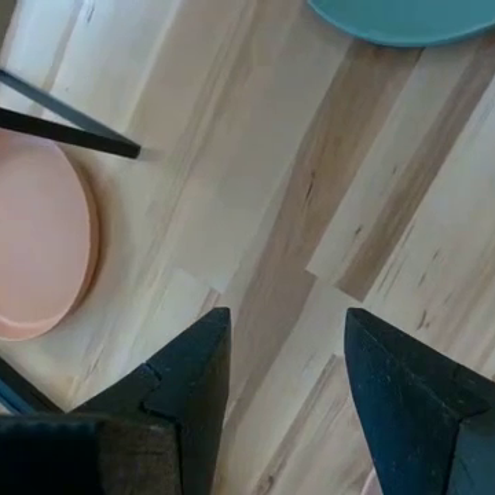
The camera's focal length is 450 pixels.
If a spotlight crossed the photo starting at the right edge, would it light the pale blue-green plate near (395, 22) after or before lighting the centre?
before

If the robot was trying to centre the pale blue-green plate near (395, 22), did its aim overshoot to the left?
yes

